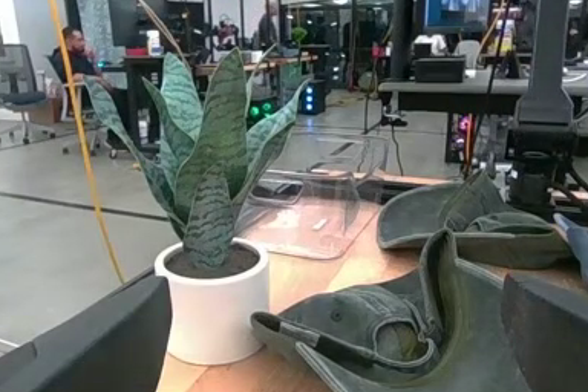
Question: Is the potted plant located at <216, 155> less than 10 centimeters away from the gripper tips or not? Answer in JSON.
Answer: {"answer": false}

